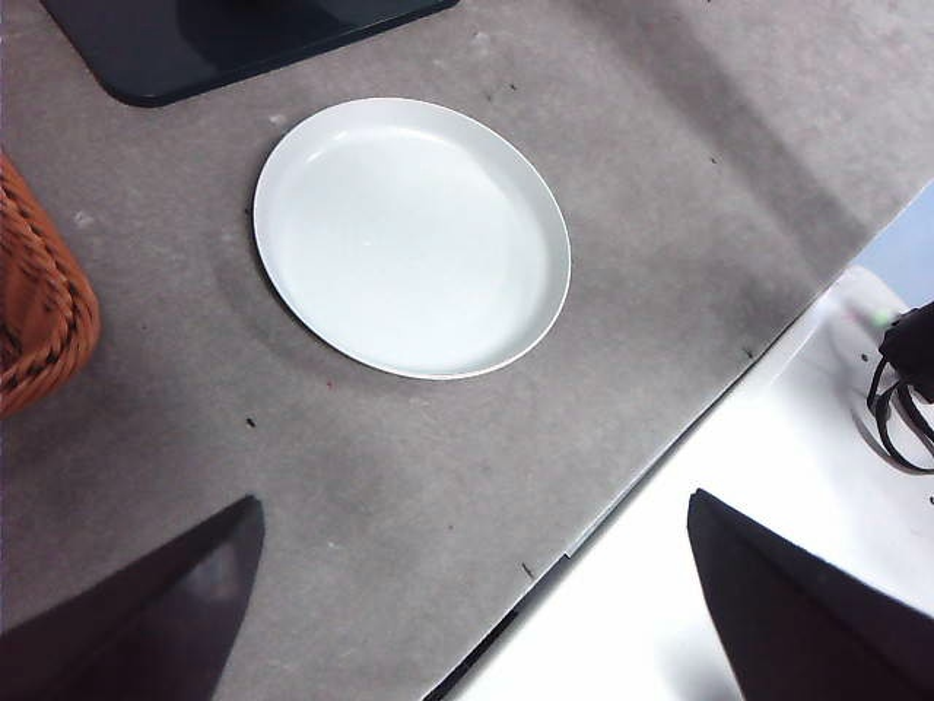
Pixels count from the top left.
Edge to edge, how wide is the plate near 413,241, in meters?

About 0.186 meters

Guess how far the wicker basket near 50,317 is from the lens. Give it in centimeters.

About 26.0 centimeters

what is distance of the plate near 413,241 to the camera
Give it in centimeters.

About 39.2 centimeters

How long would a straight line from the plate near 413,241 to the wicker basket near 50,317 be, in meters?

About 0.191 meters

